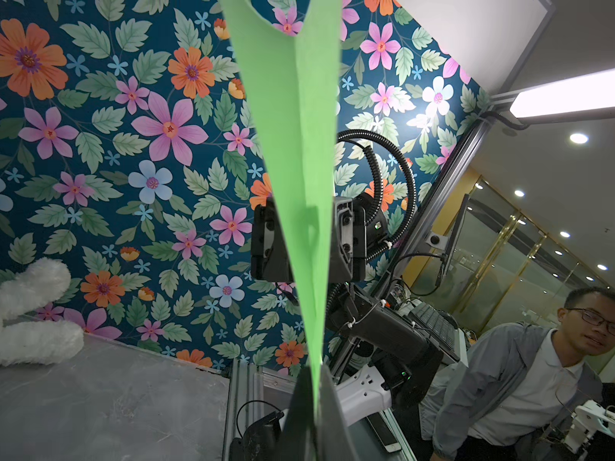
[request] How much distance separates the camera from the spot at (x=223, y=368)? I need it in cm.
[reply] 75.6 cm
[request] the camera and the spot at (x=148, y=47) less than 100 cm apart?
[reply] yes
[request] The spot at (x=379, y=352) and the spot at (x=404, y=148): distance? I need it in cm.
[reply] 46.8 cm
